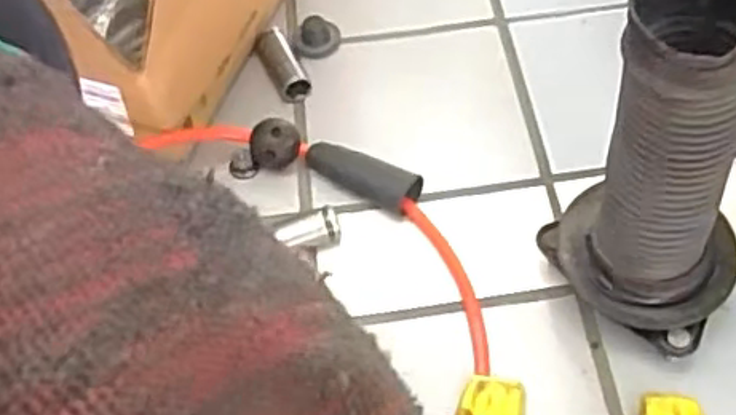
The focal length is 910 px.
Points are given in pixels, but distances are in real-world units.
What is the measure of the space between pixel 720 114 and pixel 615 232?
5.65 inches

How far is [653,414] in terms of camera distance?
0.62m

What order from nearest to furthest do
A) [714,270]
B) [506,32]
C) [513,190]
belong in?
[714,270] < [513,190] < [506,32]

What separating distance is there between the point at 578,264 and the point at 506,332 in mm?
83

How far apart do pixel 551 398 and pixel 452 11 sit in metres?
0.42

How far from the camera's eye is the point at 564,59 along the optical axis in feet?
3.14

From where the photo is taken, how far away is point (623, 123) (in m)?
0.56

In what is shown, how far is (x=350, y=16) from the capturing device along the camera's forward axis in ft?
3.02

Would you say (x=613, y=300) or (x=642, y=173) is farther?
(x=613, y=300)

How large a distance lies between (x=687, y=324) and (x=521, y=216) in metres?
0.19

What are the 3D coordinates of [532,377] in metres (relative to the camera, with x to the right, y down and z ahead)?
(0.126, 0.130, 0.694)

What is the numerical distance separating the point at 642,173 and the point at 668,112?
0.07 meters

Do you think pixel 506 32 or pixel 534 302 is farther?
pixel 506 32

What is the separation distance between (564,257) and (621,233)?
0.06 meters

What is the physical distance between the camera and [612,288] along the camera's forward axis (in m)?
0.66

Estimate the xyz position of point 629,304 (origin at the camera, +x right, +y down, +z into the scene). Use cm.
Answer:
(19.2, 7.1, 65.8)

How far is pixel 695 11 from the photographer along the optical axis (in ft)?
1.77

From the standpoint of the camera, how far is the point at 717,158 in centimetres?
55.8

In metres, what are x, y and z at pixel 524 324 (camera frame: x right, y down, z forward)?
(0.124, 0.093, 0.716)

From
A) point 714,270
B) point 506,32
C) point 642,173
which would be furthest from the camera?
point 506,32

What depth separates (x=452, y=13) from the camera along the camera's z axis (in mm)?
919

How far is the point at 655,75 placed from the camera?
50.4 cm

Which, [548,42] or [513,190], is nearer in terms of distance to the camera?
[513,190]
